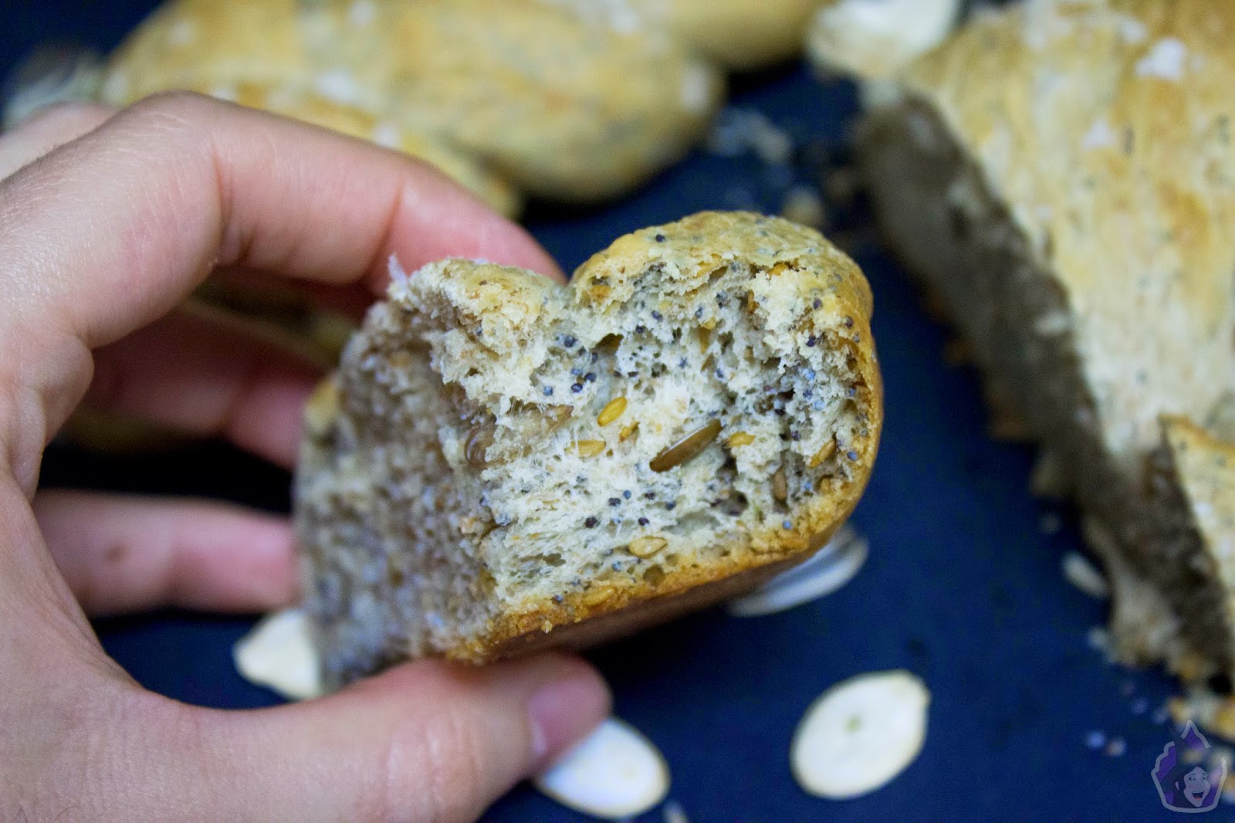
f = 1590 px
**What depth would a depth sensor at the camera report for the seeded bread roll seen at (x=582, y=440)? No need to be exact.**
Roughly 20 centimetres from the viewpoint.

